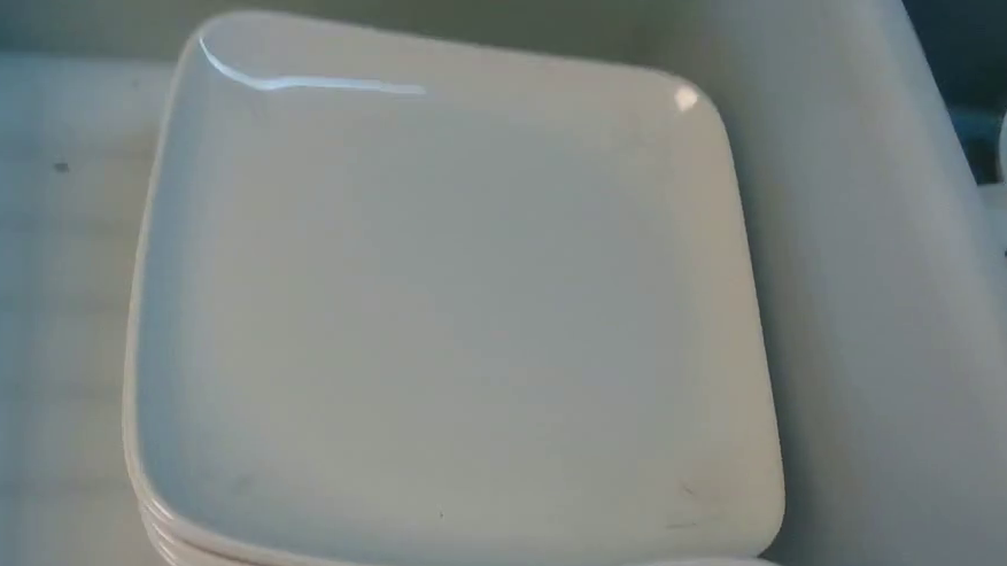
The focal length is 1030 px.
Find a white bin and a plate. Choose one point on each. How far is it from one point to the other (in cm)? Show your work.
White bin: at (905, 346), depth ≈ 37.0 cm
Plate: at (447, 311), depth ≈ 39.8 cm
Difference in the image plane ≈ 16.3 cm
Depth difference = 39.8 − 37.0 = 2.8 cm
Distance = √(difference in the image plane² + depth difference²) = √(16.3² + 2.8²) = 16.5 cm
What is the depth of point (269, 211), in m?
0.397
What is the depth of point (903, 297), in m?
0.371
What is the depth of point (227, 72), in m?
0.412
